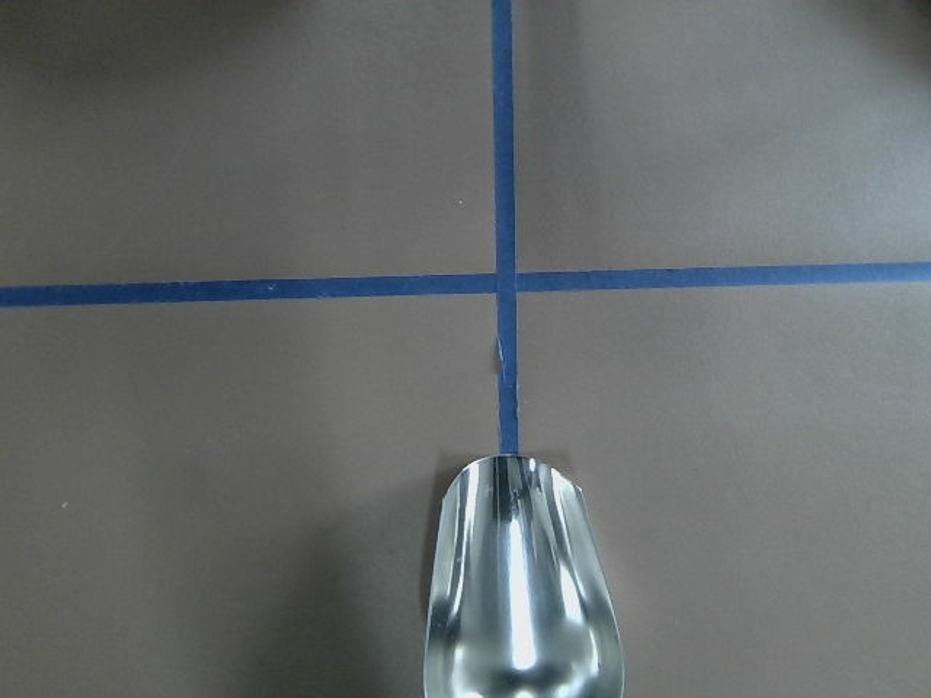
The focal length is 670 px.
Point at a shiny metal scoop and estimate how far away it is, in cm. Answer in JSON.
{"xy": [521, 626], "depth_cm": 33.2}
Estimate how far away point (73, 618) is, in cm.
34.1
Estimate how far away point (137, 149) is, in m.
0.33
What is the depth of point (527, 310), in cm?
34.7
